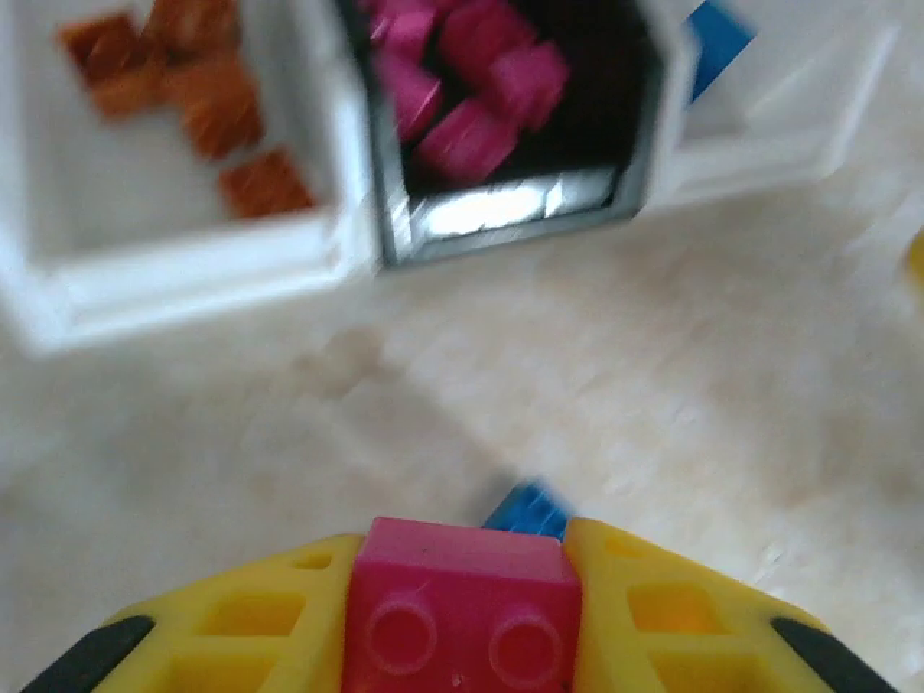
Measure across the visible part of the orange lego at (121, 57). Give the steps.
Actual size ≈ 3.0 cm
Edges: (83, 80), (150, 42)
Apparent size = √((150 - 83)² + (80 - 42)²) = 77 px
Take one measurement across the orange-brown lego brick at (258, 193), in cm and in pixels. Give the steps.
Actual size ≈ 2.9 cm
Edges: (229, 206), (298, 176)
Apparent size = √((298 - 229)² + (206 - 176)²) = 75 px
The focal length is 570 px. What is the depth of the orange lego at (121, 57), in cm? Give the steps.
Depth = focal length · actual size / apparent size = 570 · 3.0 / 77 = 22.2 cm
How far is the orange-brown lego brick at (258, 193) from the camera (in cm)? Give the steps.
Depth = focal length · actual size / apparent size = 570 · 2.9 / 75 = 22.0 cm
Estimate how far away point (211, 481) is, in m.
0.21
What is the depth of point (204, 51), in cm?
23.6
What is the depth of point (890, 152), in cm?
34.1
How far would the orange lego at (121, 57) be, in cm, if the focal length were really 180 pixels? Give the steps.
Depth = focal length · actual size / apparent size = 180 · 3.0 / 77 = 7.0 cm
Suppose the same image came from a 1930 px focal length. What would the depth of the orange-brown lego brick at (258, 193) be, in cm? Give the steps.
Depth = focal length · actual size / apparent size = 1930 · 2.9 / 75 = 74.6 cm
